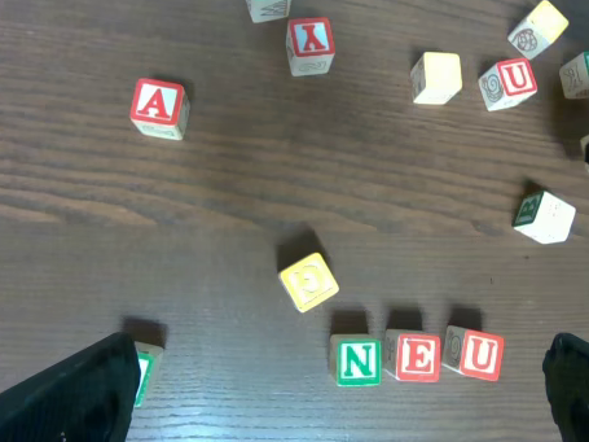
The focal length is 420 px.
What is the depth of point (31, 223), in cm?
27.9
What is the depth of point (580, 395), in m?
0.078
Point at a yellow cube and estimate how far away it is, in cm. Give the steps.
Pixel: (436, 70)
Opposite edges: (436, 52), (436, 104)
Size in the image = 104 − 52 = 52 px
True size ≈ 4.0 cm
Distance from the camera = focal length × true size ÷ size in the image = 420 × 4.0 ÷ 52 = 32.3 cm
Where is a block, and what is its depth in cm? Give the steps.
Pixel: (307, 279)
Opposite edges: (297, 261), (321, 302)
Size in the image = √((321 − 297)² + (302 − 261)²) = 48 px
True size ≈ 3.1 cm
Distance from the camera = focal length × true size ÷ size in the image = 420 × 3.1 ÷ 48 = 27.1 cm
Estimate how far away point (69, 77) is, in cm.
29.8
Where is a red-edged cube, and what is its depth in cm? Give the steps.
Pixel: (411, 359)
Opposite edges: (412, 332), (412, 381)
Size in the image = 381 − 332 = 49 px
True size ≈ 3.2 cm
Distance from the camera = focal length × true size ÷ size in the image = 420 × 3.2 ÷ 49 = 27.4 cm
